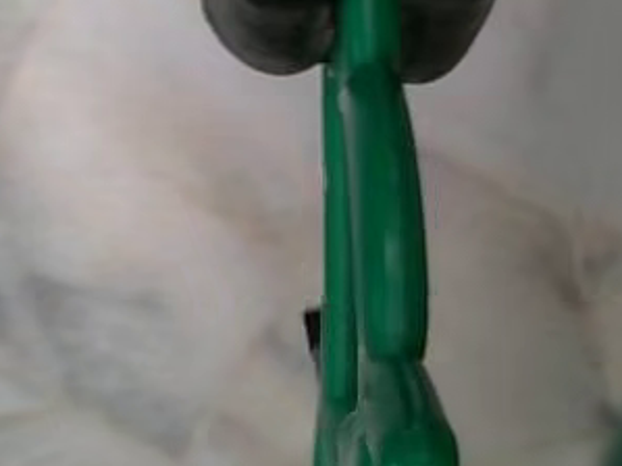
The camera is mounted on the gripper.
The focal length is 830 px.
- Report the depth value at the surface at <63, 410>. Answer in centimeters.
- 69.9 centimeters
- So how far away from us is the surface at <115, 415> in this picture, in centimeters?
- 69.8 centimeters
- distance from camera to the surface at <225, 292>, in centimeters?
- 66.4 centimeters
